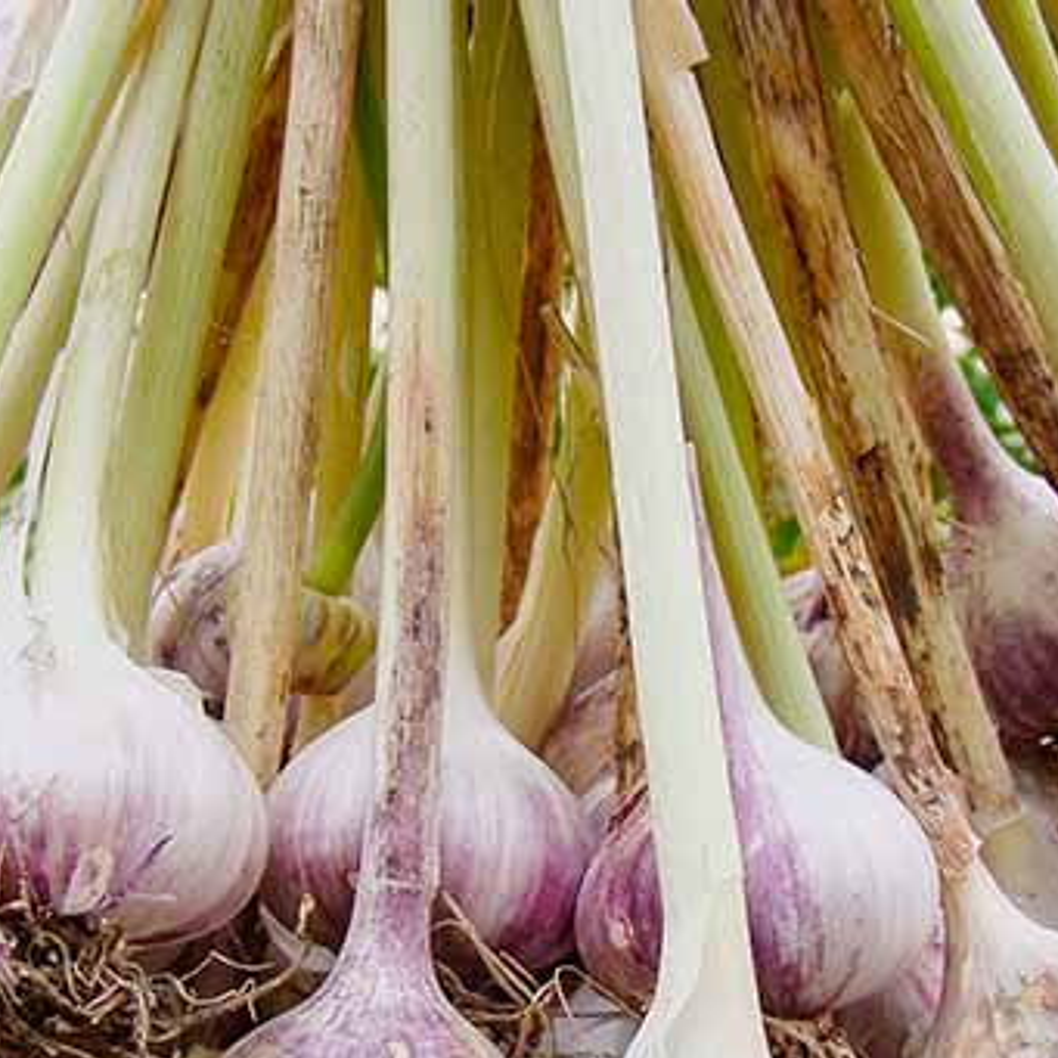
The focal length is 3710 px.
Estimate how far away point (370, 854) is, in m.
0.519
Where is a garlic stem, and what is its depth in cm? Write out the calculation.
Location: (100, 364)
Endpoints: (63, 625), (175, 17)
Size in pixels = sqrt((175 - 63)**2 + (625 - 17)**2) = 618 px
Physical size ~ 9.4 cm
Distance from the camera = focal length * physical size / size in pixels = 3710 * 9.4 / 618 = 56.4 cm
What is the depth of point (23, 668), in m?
0.523
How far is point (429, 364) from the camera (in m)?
0.549
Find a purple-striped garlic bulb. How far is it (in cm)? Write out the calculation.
Location: (792, 864)
Endpoints: (609, 829), (935, 898)
Size in pixels = sqrt((935 - 609)**2 + (898 - 829)**2) = 333 px
Physical size ~ 4.6 cm
Distance from the camera = focal length * physical size / size in pixels = 3710 * 4.6 / 333 = 51.2 cm
